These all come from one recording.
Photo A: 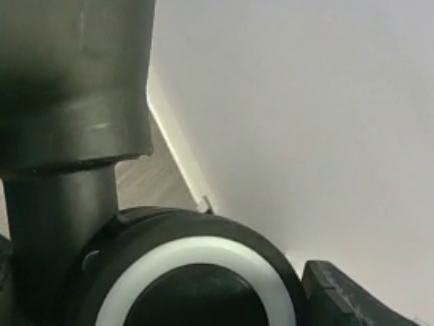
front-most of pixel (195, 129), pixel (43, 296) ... pixel (43, 296)
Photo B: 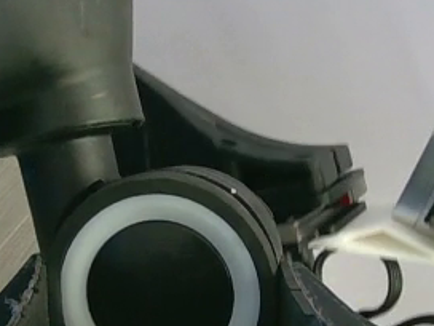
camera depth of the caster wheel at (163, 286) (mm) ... 134
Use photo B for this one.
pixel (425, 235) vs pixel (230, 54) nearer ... pixel (425, 235)
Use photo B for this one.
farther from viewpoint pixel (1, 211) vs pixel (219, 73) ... pixel (219, 73)
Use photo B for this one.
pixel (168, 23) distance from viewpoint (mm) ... 519
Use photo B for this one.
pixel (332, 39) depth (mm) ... 487
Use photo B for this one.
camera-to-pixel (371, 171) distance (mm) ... 545
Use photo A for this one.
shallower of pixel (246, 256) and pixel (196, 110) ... pixel (246, 256)
